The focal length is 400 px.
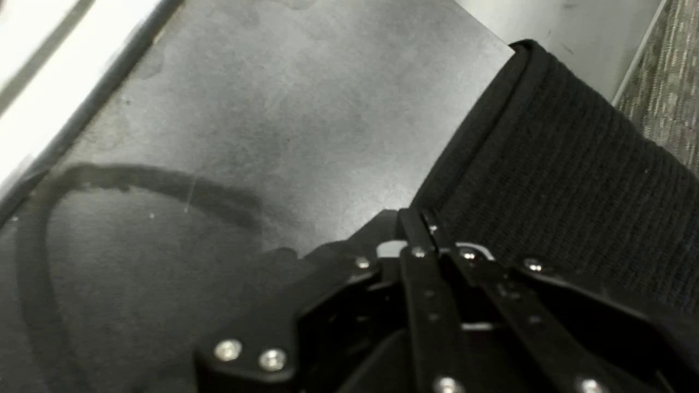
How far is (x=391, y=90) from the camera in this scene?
7.26 inches

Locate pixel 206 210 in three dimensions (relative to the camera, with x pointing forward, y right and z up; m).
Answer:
(0.160, -0.057, -0.006)

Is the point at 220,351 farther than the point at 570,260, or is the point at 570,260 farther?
the point at 570,260

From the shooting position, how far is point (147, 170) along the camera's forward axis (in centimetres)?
15.6

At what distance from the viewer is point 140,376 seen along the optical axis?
0.483 ft

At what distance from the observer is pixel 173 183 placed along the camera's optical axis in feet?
0.52

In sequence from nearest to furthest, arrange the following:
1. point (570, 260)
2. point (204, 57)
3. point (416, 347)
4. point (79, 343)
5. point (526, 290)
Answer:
1. point (416, 347)
2. point (526, 290)
3. point (79, 343)
4. point (204, 57)
5. point (570, 260)

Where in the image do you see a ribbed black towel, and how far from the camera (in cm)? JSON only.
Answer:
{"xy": [568, 164], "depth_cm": 19.4}

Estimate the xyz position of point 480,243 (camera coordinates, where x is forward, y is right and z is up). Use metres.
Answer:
(0.179, 0.058, -0.021)

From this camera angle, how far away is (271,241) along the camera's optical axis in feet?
0.54

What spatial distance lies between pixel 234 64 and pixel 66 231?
3.57 inches

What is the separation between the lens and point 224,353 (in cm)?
8.4

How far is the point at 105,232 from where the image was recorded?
15.0cm

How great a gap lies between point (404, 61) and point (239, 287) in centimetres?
12.5

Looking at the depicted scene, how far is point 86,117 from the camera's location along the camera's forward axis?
6.02 inches

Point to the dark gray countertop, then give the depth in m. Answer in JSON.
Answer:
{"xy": [273, 109], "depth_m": 0.171}

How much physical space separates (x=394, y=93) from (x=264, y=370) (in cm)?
13.6

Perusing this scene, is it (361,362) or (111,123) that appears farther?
(111,123)
